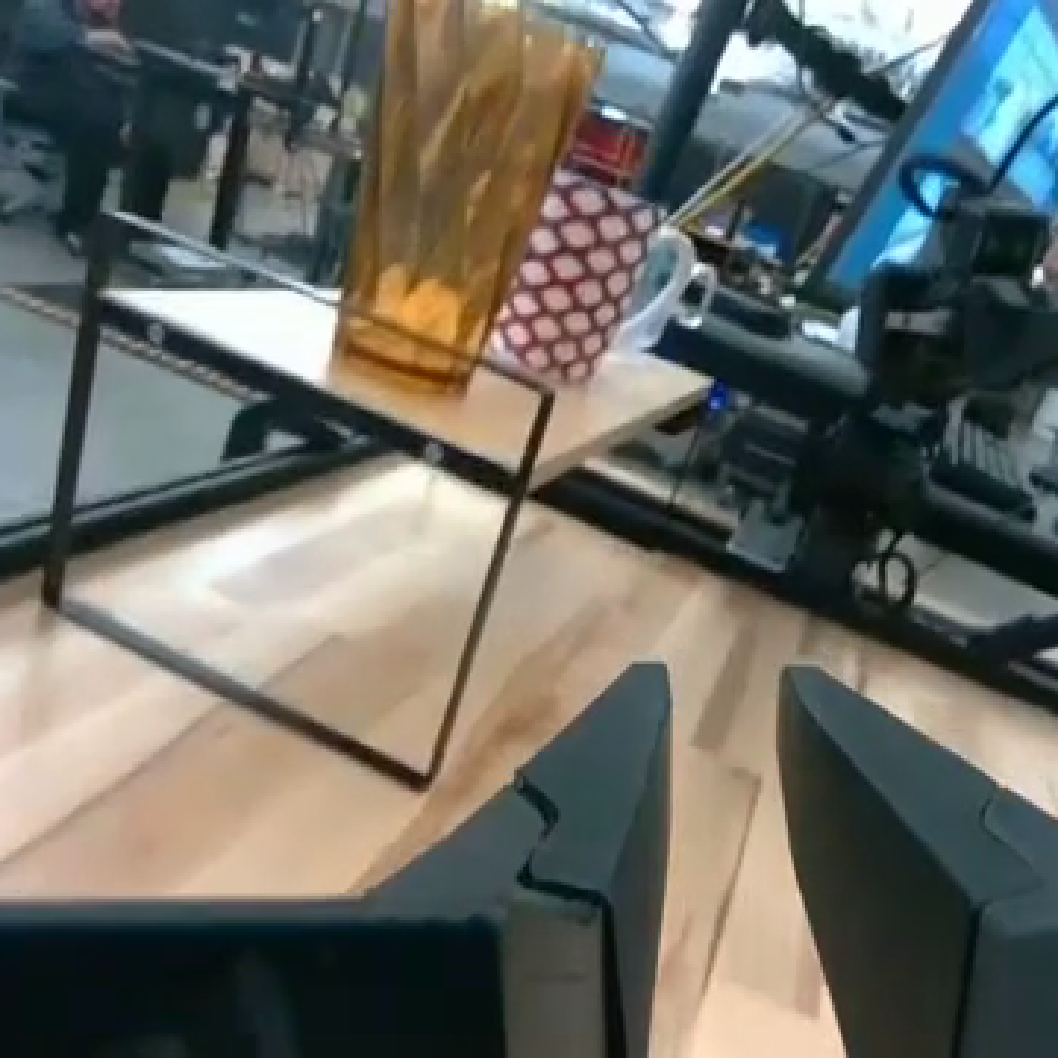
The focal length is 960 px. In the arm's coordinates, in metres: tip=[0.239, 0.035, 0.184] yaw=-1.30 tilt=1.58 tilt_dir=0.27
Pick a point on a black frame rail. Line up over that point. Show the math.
Black frame rail: at (295, 395)
Where the gripper would land: below the picture
Offset right in the picture ≈ -0.140 m
Offset up in the picture ≈ 0.294 m
Picture right, in the arm's axes = (cos(yaw), sin(yaw)) = (cos(-1.30), sin(-1.30)) = (0.267, -0.964)
Picture up, in the arm's axes = (-sin(yaw), cos(yaw)) = (0.964, 0.267)
Move = offset right × picture right + offset up × picture up = -0.140 × (0.267, -0.964) + 0.294 × (0.964, 0.267) = (0.246, 0.213) m
New position = tip + move = (0.239, 0.035) + (0.246, 0.213) = (0.485, 0.248) m
Distance to move = √(0.246² + 0.213²) = 0.325 m
Lined up already (within 0.02 m)? 0.325 ≥ 0.02, so no
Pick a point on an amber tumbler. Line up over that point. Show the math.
Amber tumbler: at (486, 86)
Where the gripper would land: below the picture
Offset right in the picture ≈ -0.098 m
Offset up in the picture ≈ 0.303 m
Picture right, in the arm's axes = (cos(yaw), sin(yaw)) = (cos(-1.30), sin(-1.30)) = (0.267, -0.964)
Picture up, in the arm's axes = (-sin(yaw), cos(yaw)) = (0.964, 0.267)
Move = offset right × picture right + offset up × picture up = -0.098 × (0.267, -0.964) + 0.303 × (0.964, 0.267) = (0.266, 0.175) m
New position = tip + move = (0.239, 0.035) + (0.266, 0.175) = (0.505, 0.210) m
Distance to move = √(0.266² + 0.175²) = 0.318 m
Lined up already (within 0.02 m)? 0.318 ≥ 0.02, so no
